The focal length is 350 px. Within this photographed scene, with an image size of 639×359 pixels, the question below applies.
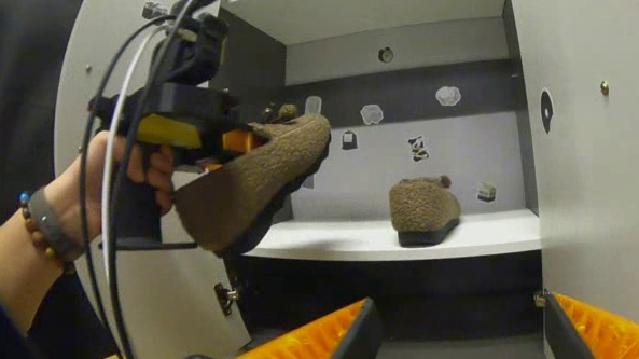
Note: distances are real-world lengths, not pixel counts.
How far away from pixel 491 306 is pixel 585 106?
493mm

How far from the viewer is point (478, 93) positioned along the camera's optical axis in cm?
60.7

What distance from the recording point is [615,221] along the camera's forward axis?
11.9 centimetres

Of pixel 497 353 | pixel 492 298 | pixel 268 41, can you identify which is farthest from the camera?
pixel 268 41

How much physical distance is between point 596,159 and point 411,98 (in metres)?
0.558

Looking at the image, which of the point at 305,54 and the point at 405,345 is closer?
the point at 405,345

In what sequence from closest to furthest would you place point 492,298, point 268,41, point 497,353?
point 497,353, point 492,298, point 268,41

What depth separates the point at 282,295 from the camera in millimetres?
655

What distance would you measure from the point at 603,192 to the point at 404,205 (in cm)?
27.2

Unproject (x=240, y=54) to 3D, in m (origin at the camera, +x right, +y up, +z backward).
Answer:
(-0.166, 0.251, -0.605)

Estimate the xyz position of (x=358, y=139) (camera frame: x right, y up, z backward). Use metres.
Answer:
(0.081, 0.095, -0.719)

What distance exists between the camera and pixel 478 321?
1.546 ft

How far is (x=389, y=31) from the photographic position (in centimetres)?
67.3

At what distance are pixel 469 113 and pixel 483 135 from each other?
57 millimetres

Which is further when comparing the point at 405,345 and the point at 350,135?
the point at 350,135

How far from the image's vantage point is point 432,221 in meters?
0.388

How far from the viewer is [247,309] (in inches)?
21.52

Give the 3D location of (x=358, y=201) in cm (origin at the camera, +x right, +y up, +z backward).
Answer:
(8.1, -5.2, -73.2)

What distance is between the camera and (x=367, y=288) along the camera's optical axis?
0.672m

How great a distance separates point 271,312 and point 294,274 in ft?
0.418

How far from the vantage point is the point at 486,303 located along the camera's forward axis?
0.527 meters

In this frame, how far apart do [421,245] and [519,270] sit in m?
0.288
